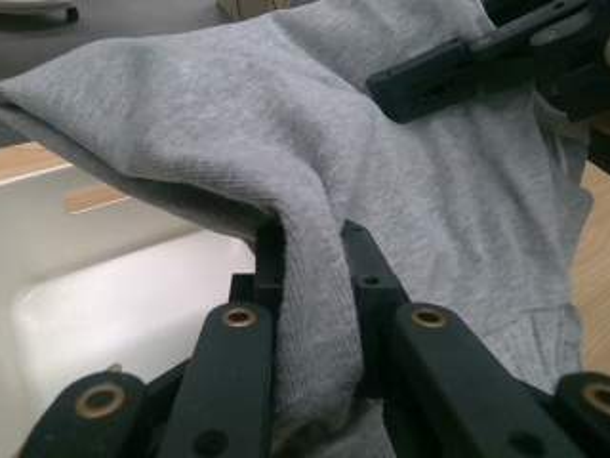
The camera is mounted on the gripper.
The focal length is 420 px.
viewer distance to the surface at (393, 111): 0.175 meters
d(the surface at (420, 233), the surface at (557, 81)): 0.075 meters
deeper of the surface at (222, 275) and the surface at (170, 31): The surface at (170, 31)
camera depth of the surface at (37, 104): 0.103 meters
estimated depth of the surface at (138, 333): 0.288 meters
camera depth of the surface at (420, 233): 0.142 meters
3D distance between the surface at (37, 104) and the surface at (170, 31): 1.905 meters
